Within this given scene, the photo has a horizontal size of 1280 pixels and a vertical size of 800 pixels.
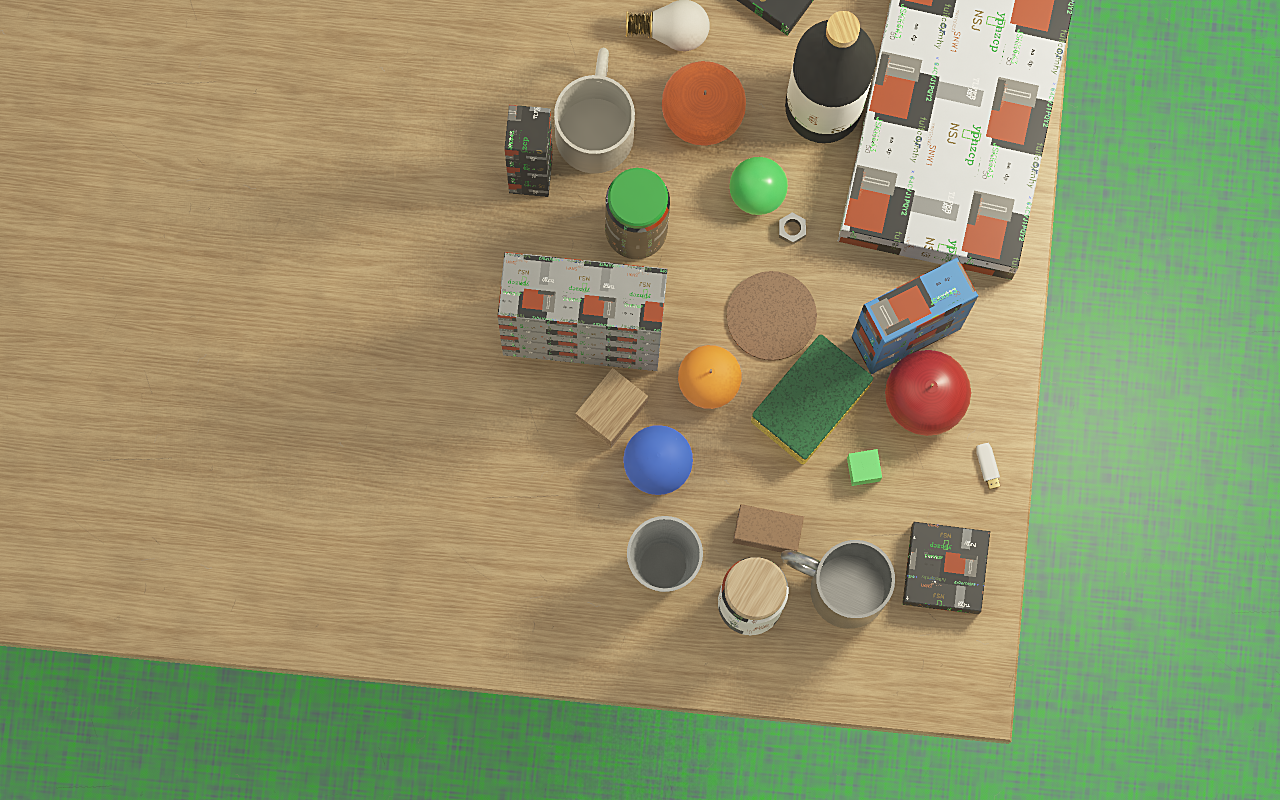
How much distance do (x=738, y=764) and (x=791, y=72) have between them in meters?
1.15

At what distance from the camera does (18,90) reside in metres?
3.72

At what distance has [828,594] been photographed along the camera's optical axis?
143.48 inches

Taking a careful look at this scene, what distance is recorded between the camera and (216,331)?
368.3 cm

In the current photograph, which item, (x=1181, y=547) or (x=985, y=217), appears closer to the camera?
(x=985, y=217)

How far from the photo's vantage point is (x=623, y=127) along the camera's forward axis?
12.191 feet

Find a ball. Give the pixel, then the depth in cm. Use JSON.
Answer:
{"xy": [758, 185], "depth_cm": 365.5}

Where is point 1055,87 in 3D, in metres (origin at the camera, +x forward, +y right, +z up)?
(3.671, 0.403, 0.303)

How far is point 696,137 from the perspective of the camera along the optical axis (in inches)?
144.29

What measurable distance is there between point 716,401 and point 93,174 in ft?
2.14

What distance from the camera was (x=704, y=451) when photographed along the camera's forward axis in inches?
144.46

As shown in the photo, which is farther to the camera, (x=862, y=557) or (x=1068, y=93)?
(x=1068, y=93)

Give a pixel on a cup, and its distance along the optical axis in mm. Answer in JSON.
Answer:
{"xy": [664, 553], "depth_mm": 3649}

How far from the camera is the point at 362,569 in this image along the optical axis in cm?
364.7

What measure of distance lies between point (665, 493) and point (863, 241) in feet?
1.03

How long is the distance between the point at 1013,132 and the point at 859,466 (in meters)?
0.36

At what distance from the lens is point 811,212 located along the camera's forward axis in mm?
3708

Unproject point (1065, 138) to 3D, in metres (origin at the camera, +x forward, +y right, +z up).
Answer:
(4.606, 0.518, 0.318)
